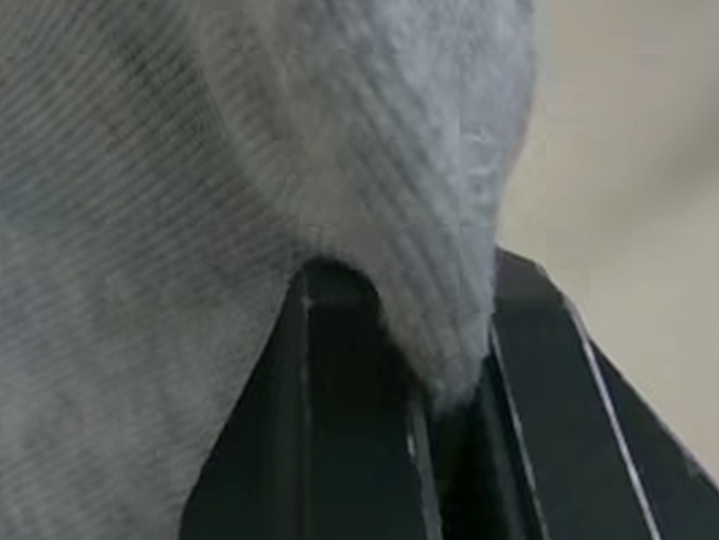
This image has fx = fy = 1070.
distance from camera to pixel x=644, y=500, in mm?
66 mm from the camera.
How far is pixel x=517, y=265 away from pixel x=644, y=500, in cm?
My estimate is 1.7 cm.
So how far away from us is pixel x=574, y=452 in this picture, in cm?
Close to 6.7 cm.
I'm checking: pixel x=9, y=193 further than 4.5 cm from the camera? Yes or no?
yes
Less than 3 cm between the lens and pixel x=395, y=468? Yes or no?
no
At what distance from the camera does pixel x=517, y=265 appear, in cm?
Looks like 7.4 cm.
